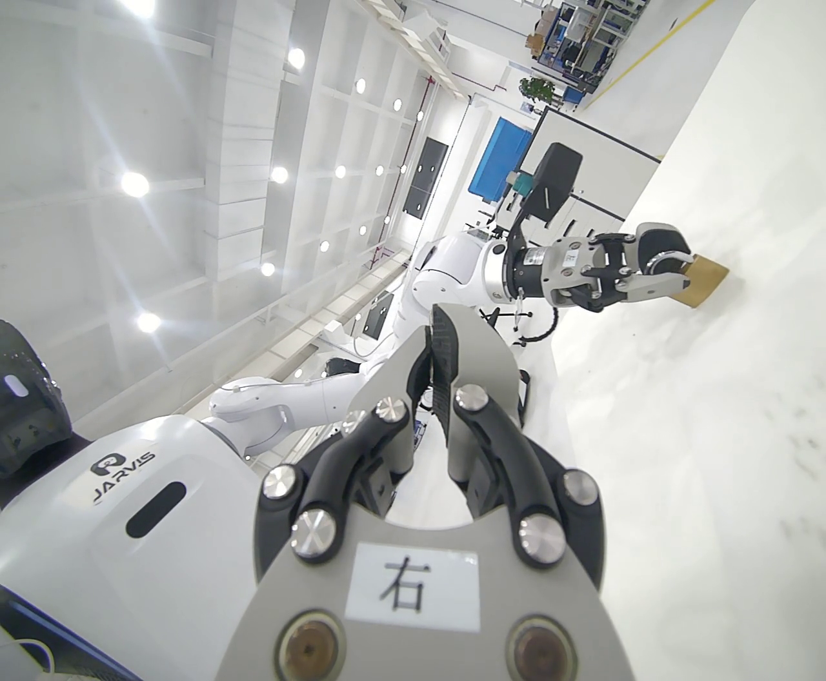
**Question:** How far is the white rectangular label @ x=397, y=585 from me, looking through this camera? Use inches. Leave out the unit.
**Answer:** 2.0

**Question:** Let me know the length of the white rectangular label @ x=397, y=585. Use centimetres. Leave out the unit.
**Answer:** 2.2

